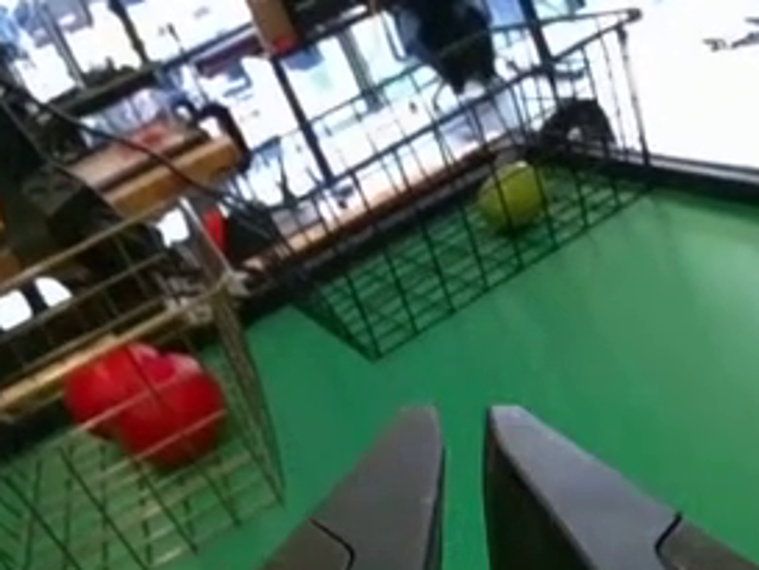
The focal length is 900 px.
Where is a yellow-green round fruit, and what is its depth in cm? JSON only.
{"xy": [512, 196], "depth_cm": 66.9}
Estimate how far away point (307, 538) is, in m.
0.07
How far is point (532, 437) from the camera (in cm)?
9.5
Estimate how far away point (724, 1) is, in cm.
395.9
